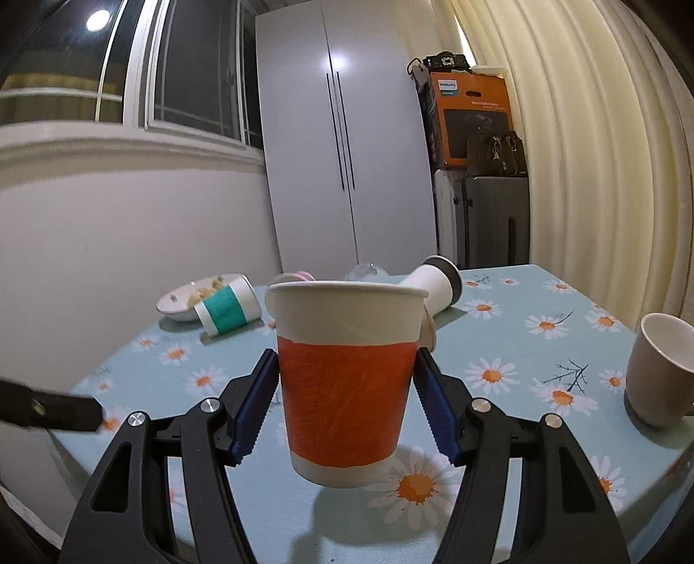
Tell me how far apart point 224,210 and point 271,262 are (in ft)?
1.835

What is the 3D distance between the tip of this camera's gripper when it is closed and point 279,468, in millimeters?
109

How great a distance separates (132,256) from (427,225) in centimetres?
150.8

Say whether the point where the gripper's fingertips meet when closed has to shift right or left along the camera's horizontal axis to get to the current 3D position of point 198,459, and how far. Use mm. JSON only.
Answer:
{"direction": "left", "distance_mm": 39}

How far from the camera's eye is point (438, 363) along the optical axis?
25.2cm

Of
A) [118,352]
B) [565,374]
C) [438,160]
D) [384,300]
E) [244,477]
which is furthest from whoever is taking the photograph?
[438,160]

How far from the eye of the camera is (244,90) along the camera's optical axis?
1.264 metres

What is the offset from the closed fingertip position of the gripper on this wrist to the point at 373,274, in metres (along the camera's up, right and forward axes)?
(0.054, 0.038, 0.216)

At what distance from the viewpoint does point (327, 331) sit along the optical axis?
94 millimetres

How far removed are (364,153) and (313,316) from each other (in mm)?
1579

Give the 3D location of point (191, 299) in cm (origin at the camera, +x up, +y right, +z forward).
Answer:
(-2.0, -29.3, 45.7)

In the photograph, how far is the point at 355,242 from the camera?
1.638 metres

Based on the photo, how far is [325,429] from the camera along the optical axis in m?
0.096

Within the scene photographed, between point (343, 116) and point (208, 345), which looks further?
point (343, 116)

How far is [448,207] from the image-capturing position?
132.2cm

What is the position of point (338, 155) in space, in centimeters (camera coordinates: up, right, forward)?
(80.2, -3.0, 146.3)

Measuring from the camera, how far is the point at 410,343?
0.338 ft

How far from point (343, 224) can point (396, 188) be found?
39.2 centimetres

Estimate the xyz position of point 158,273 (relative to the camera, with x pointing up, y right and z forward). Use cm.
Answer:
(4.9, -62.2, 73.9)

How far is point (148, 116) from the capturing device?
0.588 metres

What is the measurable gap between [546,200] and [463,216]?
429mm

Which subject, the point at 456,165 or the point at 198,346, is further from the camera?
the point at 456,165

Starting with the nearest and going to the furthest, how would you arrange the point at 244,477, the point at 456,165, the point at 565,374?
the point at 244,477 < the point at 565,374 < the point at 456,165

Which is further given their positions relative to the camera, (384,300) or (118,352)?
(118,352)

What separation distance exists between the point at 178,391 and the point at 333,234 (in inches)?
57.76

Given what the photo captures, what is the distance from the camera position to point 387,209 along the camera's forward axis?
1541 millimetres

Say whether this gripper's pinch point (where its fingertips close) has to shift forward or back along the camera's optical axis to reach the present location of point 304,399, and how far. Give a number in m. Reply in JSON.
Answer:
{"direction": "back", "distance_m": 0.031}
